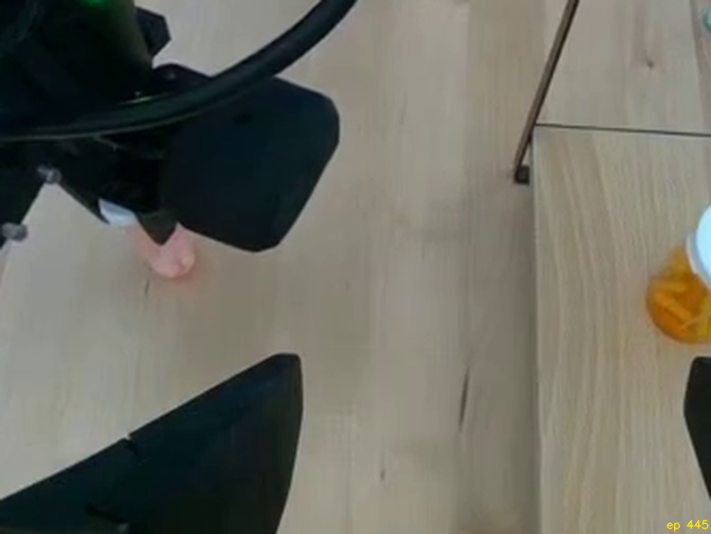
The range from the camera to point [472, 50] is 41.4 cm.
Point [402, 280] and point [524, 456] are 10.8 cm apart.
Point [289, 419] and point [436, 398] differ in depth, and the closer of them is point [289, 419].
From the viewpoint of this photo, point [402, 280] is 36.2 cm away.
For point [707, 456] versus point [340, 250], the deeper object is point [340, 250].
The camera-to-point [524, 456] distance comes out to 32.6 cm.
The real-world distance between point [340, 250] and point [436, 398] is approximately 9.3 cm.
